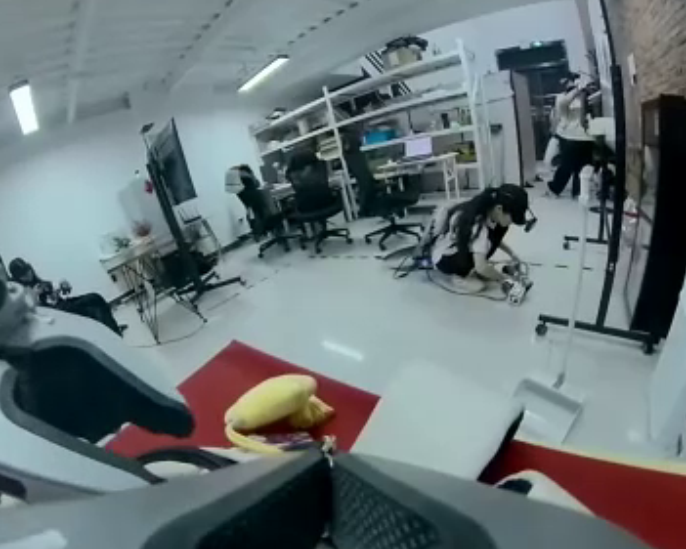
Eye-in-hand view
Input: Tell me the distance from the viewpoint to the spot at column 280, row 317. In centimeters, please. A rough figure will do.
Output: 213 centimeters or so.
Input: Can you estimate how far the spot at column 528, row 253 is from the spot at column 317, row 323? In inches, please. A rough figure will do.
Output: Around 68 inches, point to point.
